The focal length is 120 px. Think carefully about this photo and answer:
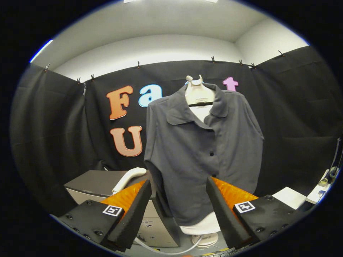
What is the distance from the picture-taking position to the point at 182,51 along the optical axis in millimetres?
1071

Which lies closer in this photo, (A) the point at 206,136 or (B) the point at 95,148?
(A) the point at 206,136

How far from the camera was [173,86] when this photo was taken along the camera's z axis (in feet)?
3.365

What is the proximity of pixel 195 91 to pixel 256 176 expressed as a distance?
0.502 m

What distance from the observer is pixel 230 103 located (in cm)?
40.1

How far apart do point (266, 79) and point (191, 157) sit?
1.332 meters

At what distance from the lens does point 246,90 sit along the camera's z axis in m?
1.007

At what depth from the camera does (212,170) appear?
1.213ft

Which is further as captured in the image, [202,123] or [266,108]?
[266,108]

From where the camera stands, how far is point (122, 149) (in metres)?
1.098

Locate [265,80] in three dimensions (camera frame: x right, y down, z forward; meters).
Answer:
(1.053, -0.642, 0.856)

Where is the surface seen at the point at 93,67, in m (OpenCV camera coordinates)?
(-1.027, -0.899, 1.002)

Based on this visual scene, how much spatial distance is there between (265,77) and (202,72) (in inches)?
30.17

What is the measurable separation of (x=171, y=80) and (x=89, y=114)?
0.934 metres

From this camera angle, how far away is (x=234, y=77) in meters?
1.007

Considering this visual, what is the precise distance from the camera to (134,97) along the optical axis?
1.028 m
